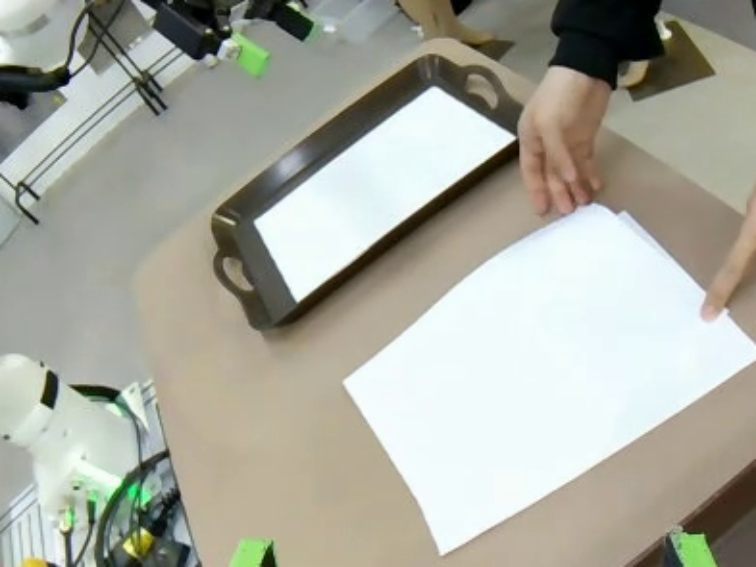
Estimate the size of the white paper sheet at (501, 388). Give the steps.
Physical span: about 29.9 cm
Edges: (393, 458), (683, 272)
Span in pixels = sqrt((683 - 393)^2 + (458 - 272)^2) = 345 px
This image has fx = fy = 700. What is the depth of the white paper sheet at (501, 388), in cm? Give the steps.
Distance from the camera = focal length * physical span / span in pixels = 700 * 29.9 / 345 = 60.7 cm
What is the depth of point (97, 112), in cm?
402.8
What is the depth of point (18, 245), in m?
3.899
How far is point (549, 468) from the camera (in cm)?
53.3
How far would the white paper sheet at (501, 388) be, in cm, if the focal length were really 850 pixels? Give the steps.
Distance from the camera = focal length * physical span / span in pixels = 850 * 29.9 / 345 = 73.7 cm
